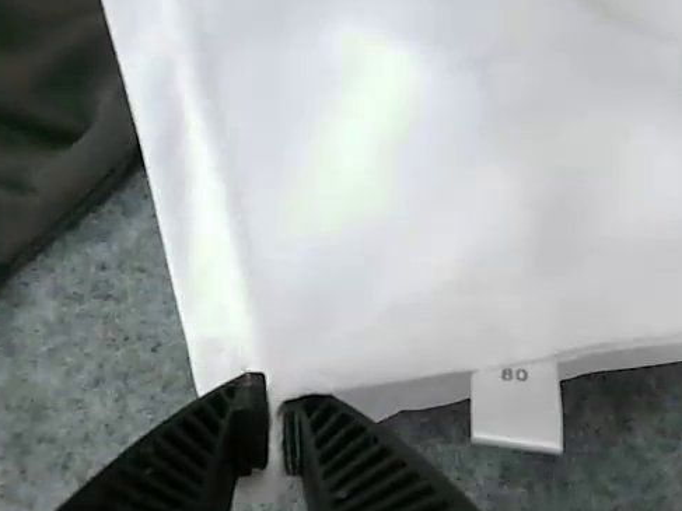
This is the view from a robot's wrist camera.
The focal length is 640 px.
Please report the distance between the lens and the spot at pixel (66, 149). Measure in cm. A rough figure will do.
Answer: 15 cm
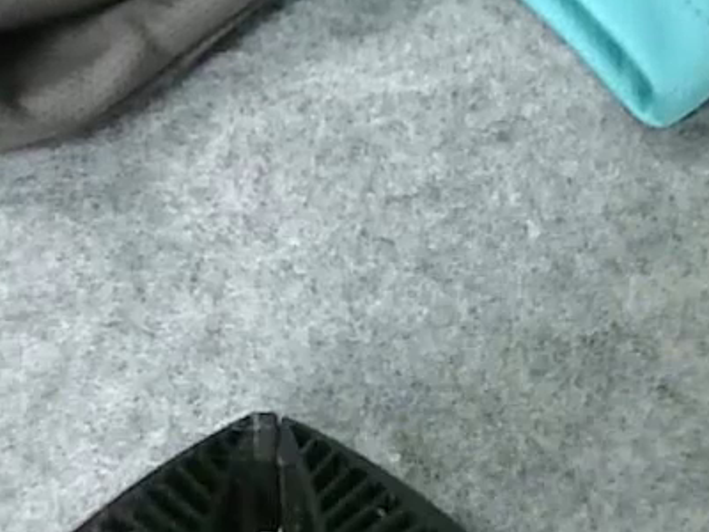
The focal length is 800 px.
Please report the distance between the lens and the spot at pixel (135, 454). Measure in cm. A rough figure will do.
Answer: 13 cm
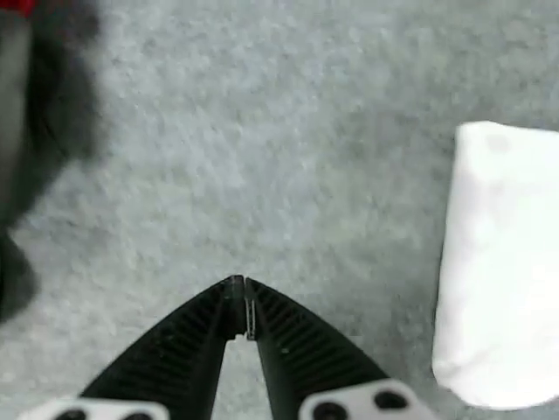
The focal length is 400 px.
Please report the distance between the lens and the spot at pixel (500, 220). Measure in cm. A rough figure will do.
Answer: 21 cm
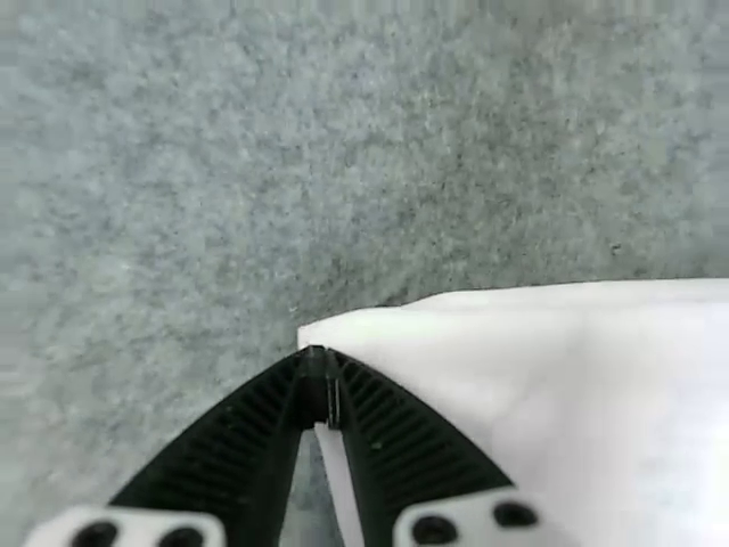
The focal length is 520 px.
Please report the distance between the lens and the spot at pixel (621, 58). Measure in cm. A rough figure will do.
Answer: 15 cm
